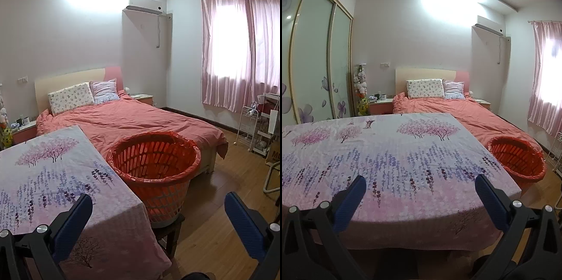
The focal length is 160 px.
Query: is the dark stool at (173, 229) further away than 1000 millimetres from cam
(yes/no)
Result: No.
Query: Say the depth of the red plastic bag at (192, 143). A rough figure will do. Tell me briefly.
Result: Somewhere near 478 millimetres.
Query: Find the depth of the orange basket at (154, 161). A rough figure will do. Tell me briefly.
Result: The depth is 606 millimetres.
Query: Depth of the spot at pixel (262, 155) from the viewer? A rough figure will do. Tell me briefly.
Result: I'd say 1588 millimetres.
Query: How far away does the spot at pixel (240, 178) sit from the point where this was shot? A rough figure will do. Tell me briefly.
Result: Estimated at 1286 millimetres.
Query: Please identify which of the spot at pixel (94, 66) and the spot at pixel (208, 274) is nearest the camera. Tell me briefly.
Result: The spot at pixel (208, 274) is closer to the camera.
